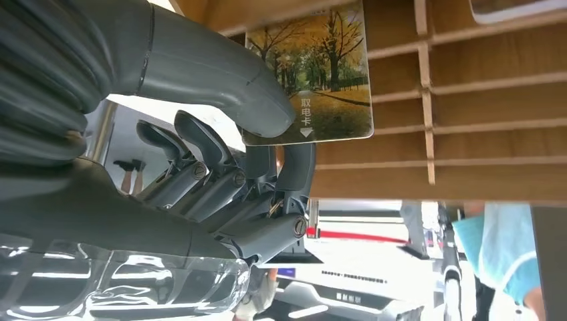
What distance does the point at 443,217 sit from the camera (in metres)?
1.834

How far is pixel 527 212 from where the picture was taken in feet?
2.225

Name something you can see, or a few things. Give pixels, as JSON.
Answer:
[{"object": "autumn-tree avenue", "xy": [314, 73]}]
